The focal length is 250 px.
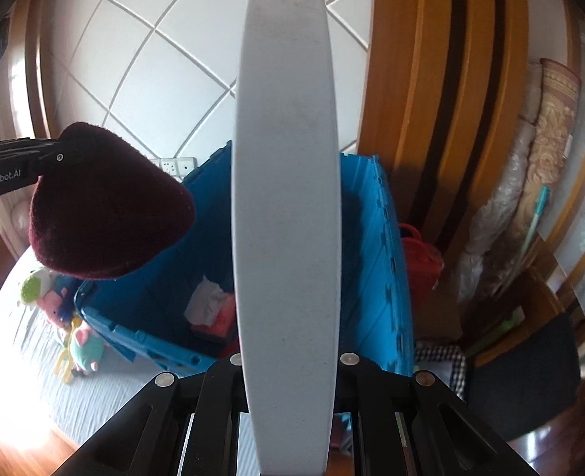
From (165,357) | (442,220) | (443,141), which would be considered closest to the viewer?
(165,357)

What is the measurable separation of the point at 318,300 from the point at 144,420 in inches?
2.48

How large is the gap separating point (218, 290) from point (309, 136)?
0.512m

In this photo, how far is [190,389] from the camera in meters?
0.070

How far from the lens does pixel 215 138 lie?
803 mm

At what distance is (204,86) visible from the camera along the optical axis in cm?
68.8

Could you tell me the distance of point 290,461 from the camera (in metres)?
0.059

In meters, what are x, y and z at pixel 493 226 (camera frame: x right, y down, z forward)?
(0.655, -0.045, 0.623)

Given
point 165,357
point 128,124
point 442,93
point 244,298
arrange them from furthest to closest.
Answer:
point 128,124 > point 442,93 > point 165,357 > point 244,298

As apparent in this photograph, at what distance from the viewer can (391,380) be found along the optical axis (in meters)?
0.074

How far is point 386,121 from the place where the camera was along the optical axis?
586 mm

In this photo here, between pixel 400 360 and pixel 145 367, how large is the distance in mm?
510

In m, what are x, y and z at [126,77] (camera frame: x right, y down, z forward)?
(-0.652, -0.636, 0.665)

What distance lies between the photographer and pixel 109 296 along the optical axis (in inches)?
10.45

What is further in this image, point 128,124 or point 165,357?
point 128,124

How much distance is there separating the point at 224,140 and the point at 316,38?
33.17 inches

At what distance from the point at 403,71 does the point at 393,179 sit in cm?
30.6

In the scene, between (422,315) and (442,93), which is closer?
(442,93)

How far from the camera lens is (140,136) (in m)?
0.827

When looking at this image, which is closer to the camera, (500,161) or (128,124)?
(500,161)

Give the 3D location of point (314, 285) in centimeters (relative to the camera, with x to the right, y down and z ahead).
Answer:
(0.5, 1.1, 5.6)

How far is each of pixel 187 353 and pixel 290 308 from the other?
0.189 m

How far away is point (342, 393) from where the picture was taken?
7.2 cm
